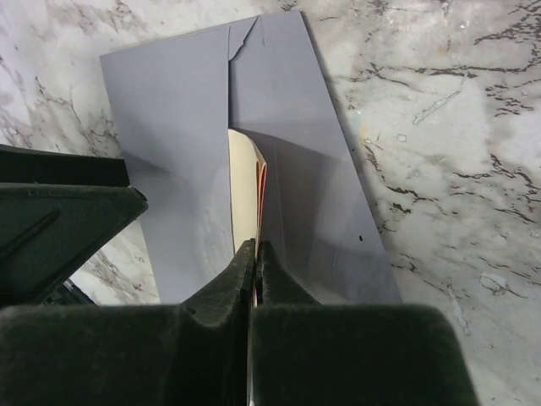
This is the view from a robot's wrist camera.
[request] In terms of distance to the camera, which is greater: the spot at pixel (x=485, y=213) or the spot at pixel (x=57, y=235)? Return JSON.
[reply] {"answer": "spot at pixel (x=57, y=235)"}
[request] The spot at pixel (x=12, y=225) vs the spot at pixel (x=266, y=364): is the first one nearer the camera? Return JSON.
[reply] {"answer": false}
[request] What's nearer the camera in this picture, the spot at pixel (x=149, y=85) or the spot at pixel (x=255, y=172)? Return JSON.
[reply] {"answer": "spot at pixel (x=255, y=172)"}
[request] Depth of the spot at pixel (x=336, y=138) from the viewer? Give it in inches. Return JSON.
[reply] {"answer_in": 5.0}
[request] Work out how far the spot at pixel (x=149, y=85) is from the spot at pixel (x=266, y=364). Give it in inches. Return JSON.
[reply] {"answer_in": 7.2}
